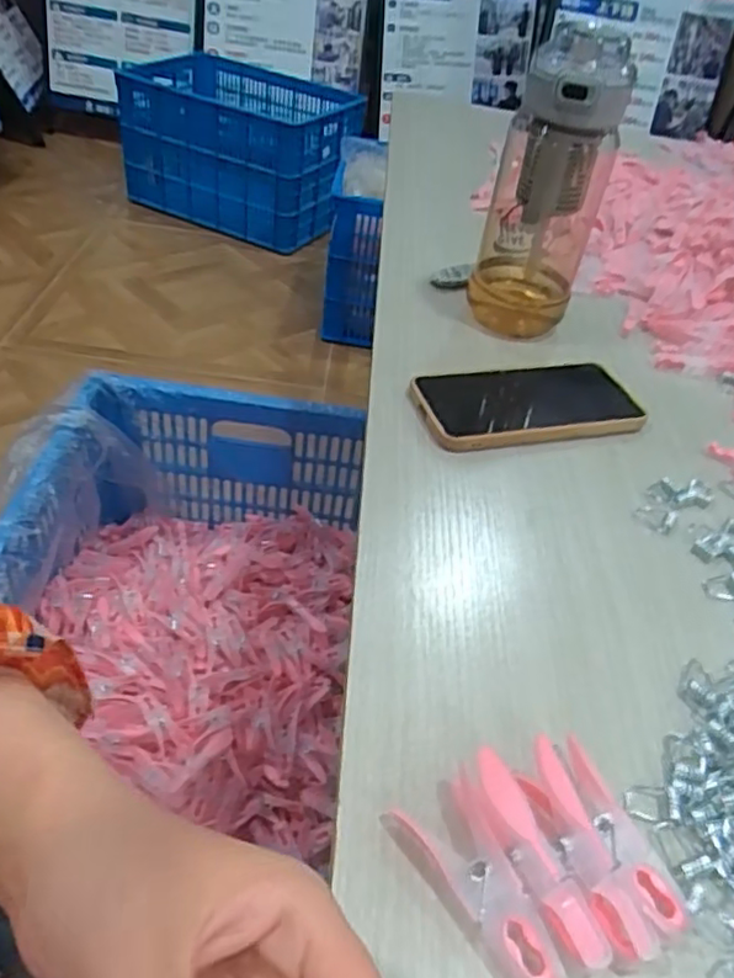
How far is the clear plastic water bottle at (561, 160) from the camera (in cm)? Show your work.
Edge pixels: (595, 25), (506, 337)
Real size parallel to the image plane: about 24.1 cm
Apparent size = sqrt((595 - 506)^2 + (337 - 25)^2) = 324 px
Focal length: about 730 px
Distance from the camera = focal length * real size / apparent size = 730 * 24.1 / 324 = 54.3 cm
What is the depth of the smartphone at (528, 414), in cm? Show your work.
Edge pixels: (423, 421), (638, 404)
Real size parallel to the image plane: about 15.1 cm
Apparent size = sqrt((638 - 423)^2 + (421 - 404)^2) = 216 px
Distance from the camera = focal length * real size / apparent size = 730 * 15.1 / 216 = 51.0 cm
